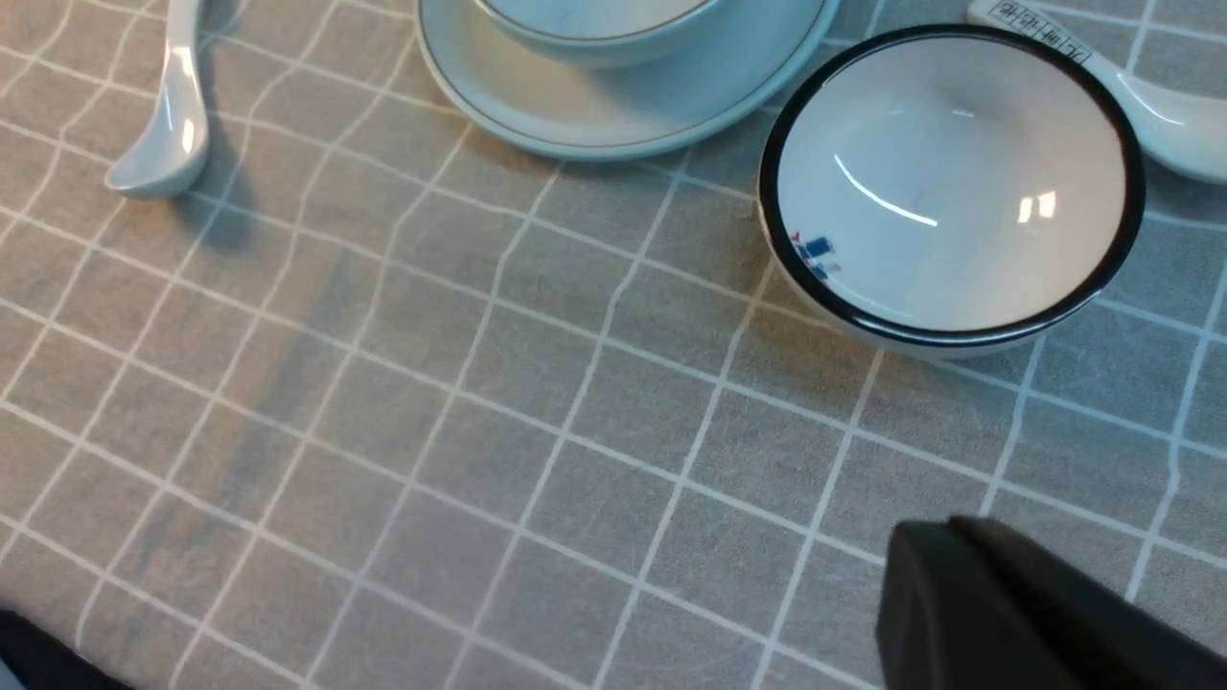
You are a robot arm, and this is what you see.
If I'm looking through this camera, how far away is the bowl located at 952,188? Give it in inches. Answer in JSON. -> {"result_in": 11.8}
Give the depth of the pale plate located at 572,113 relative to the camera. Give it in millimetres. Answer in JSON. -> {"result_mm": 356}
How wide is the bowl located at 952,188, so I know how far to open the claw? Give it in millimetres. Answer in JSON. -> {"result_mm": 115}
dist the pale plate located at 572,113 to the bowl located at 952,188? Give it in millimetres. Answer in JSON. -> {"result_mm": 151}
